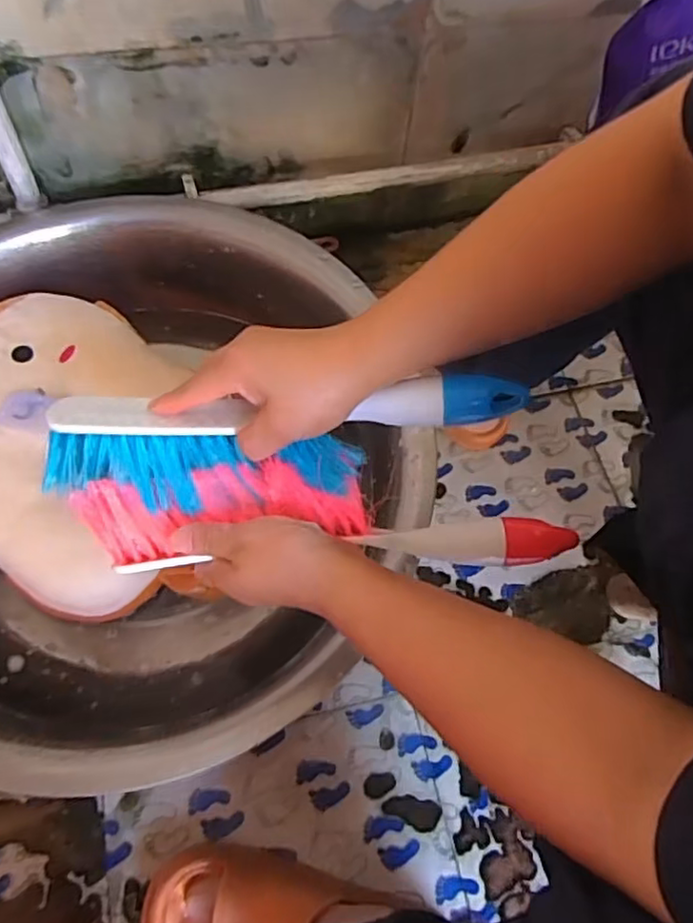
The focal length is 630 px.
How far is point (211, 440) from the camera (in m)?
0.372
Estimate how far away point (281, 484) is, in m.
0.383
